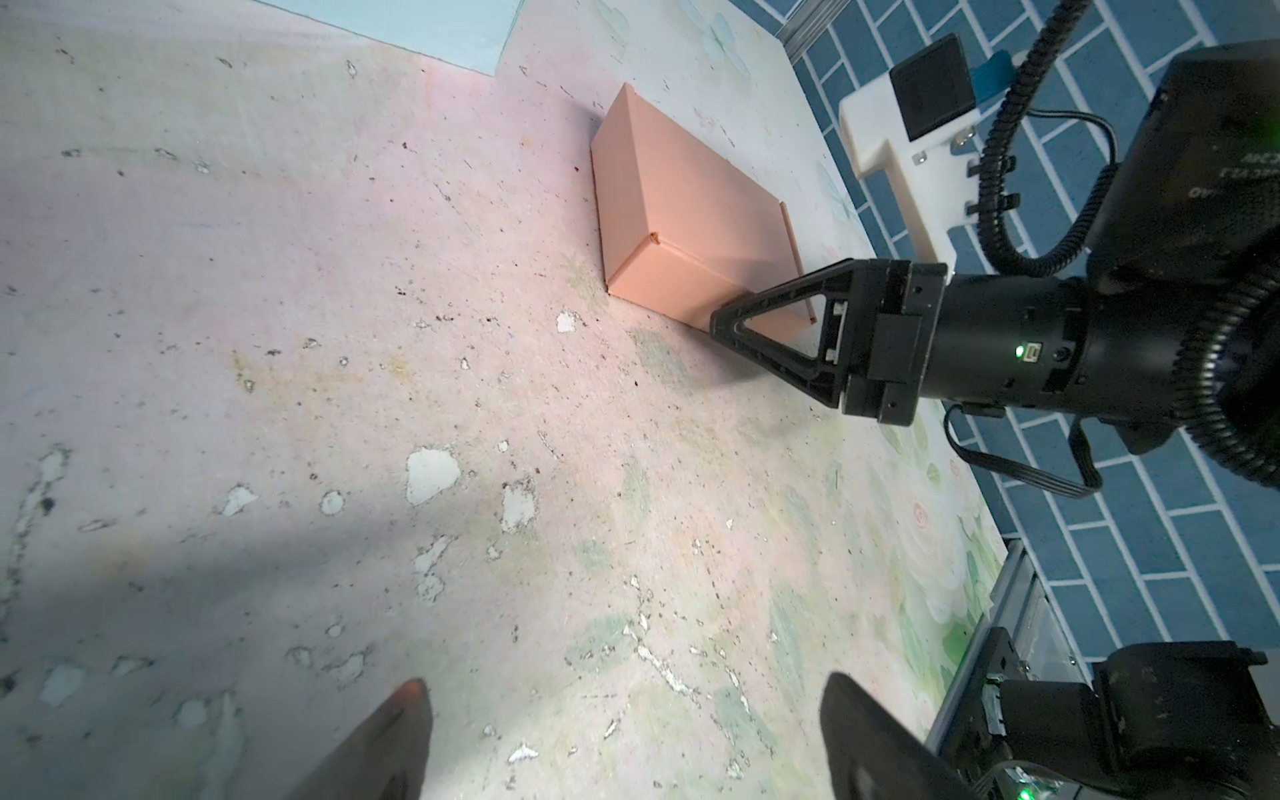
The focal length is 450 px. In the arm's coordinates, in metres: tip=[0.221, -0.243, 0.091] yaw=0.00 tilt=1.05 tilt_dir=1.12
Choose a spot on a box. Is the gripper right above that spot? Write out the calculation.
Box: at (695, 231)
Spot straight below the gripper: (470, 685)
Error right in the picture ≈ 0.079 m
Error up in the picture ≈ 0.206 m
Picture right, in the arm's axes = (cos(yaw), sin(yaw)) = (cos(0.00), sin(0.00)) = (1.000, 0.000)
Picture up, in the arm's axes = (-sin(yaw), cos(yaw)) = (0.000, 1.000)
Move = error right × picture right + error up × picture up = 0.079 × (1.000, 0.000) + 0.206 × (0.000, 1.000) = (0.079, 0.206) m
Goal = tip + move = (0.221, -0.243) + (0.079, 0.206) = (0.300, -0.037) m
Distance to move = √(0.079² + 0.206²) = 0.221 m
Lined up (within 0.02 m)? 0.221 ≥ 0.02, so no
